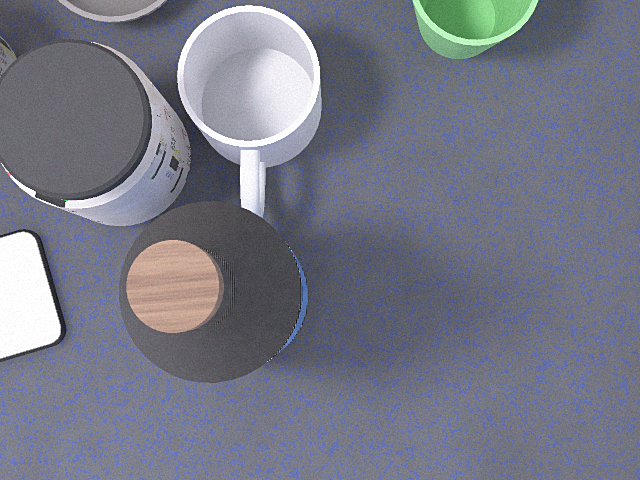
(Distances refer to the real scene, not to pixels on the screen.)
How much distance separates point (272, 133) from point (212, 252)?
25.9cm

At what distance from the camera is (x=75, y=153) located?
21.56 inches

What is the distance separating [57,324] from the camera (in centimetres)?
68.0

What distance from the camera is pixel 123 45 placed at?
2.286 feet

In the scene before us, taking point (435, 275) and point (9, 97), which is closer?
point (9, 97)

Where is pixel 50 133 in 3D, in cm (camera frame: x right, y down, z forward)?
(-12.3, -4.9, 54.8)

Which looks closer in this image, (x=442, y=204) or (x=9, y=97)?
(x=9, y=97)

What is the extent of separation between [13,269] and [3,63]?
0.382 ft

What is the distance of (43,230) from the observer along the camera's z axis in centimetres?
69.1

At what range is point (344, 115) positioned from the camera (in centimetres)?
69.3

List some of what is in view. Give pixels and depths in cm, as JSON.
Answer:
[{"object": "jar", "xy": [91, 133], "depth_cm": 54.8}]

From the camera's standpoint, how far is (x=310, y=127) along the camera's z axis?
649 millimetres

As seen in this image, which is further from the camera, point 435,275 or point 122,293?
point 435,275

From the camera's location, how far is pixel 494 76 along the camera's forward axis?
69.3 centimetres

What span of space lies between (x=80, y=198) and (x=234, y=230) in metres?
0.108

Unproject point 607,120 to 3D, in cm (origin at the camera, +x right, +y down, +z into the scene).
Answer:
(16.6, -6.9, 69.1)

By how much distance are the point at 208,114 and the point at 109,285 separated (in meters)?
0.113

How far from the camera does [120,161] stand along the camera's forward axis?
547 mm
